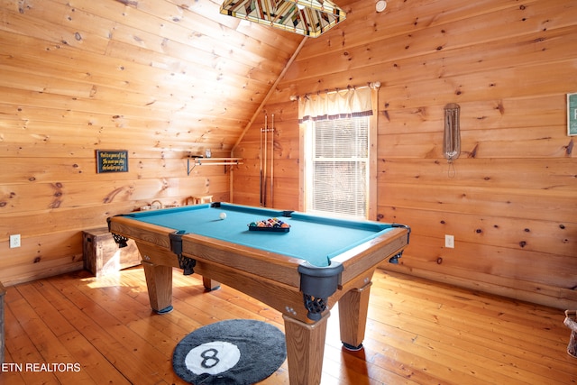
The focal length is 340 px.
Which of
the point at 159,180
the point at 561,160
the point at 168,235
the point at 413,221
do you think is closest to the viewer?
the point at 168,235

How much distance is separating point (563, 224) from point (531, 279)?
0.52 meters

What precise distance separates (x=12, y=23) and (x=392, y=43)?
3.22 m

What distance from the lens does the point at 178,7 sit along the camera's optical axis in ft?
9.64

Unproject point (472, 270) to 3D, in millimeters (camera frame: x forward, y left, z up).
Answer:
(3109, -1708, -718)

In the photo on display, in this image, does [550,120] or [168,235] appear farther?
[550,120]

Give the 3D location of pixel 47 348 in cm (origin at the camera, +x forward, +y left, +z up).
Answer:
(218, 156, -101)

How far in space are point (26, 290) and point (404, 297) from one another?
3444 millimetres

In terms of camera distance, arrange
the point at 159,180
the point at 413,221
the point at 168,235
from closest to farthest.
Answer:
the point at 168,235, the point at 413,221, the point at 159,180

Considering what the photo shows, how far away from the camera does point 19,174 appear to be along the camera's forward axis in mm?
3205

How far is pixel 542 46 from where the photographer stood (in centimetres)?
269

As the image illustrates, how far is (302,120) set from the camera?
13.7ft

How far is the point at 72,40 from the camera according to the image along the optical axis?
8.71 feet

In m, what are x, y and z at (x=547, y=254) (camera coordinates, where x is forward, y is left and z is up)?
(2.76, -2.13, -0.51)

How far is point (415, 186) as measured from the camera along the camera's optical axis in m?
3.40

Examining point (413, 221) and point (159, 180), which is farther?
point (159, 180)

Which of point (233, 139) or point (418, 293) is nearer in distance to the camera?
point (418, 293)

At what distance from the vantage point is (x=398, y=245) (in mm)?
2078

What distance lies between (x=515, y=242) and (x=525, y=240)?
8cm

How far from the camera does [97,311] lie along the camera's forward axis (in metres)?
2.70

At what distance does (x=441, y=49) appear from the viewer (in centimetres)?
316

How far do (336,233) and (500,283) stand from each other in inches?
73.2

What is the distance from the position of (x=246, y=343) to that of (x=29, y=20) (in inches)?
108
